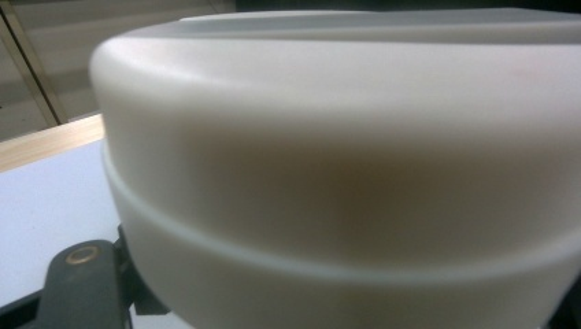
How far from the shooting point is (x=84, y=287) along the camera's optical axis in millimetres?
61

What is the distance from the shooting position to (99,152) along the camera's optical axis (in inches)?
8.88

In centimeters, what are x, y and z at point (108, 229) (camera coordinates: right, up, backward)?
(-10.2, -3.6, -16.6)

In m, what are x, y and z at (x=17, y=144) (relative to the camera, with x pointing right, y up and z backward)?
(-0.256, 0.019, -0.276)

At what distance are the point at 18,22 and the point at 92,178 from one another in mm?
1184

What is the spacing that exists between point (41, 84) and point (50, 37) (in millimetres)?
170

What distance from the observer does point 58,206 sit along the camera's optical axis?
17.9 cm

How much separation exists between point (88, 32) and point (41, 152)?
1129 millimetres

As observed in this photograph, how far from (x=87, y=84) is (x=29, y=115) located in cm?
22.6

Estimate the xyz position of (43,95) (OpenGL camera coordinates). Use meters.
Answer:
(-0.921, 0.259, -1.097)

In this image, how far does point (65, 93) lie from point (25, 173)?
1205 millimetres

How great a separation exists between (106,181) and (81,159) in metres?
0.040

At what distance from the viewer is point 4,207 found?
0.584 feet

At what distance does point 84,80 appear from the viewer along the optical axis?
1.178m

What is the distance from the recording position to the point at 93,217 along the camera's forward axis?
17.3 centimetres

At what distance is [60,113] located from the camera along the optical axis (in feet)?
3.818

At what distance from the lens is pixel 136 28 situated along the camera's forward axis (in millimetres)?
1226

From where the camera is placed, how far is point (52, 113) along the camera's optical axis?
3.746 feet
